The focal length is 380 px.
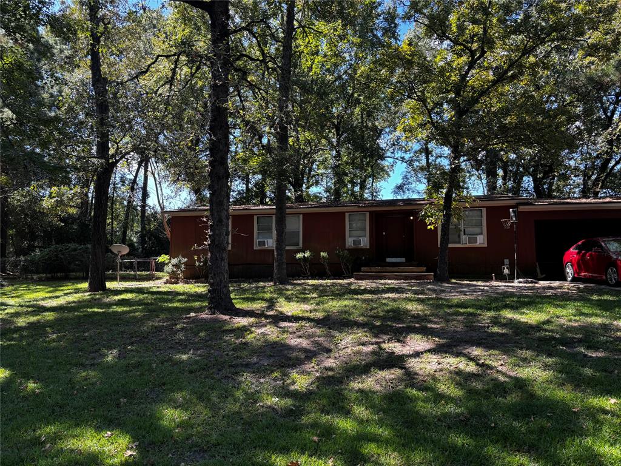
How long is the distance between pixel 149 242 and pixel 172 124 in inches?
878

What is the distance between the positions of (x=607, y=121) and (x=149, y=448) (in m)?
23.3

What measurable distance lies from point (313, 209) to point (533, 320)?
9.09 meters

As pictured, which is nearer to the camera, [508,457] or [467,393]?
[508,457]

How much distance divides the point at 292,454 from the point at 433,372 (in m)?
2.03

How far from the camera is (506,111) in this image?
10.1 metres

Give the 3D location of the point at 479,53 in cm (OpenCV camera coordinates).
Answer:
(479, -510, 1084)

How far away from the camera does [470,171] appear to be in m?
24.6

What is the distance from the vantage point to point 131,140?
9219mm

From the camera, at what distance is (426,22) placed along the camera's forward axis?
37.9 feet

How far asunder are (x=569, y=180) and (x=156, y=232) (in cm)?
2742

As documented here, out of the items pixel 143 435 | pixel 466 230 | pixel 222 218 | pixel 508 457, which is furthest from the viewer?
pixel 466 230

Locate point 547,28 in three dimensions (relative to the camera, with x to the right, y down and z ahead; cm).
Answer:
(604, -520, 971)

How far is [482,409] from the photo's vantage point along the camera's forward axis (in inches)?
131

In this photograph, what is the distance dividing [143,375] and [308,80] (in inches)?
633

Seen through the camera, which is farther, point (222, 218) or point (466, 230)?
point (466, 230)

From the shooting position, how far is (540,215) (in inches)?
501

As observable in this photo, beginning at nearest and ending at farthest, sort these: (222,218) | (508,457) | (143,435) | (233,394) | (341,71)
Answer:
(508,457), (143,435), (233,394), (222,218), (341,71)

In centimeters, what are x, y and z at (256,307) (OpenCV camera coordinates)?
(-112, 154, 786)

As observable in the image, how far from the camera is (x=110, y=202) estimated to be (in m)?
32.1

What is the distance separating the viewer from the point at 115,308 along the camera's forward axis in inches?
336

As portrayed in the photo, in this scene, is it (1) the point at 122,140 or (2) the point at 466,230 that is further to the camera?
(2) the point at 466,230

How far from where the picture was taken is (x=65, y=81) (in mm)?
9617
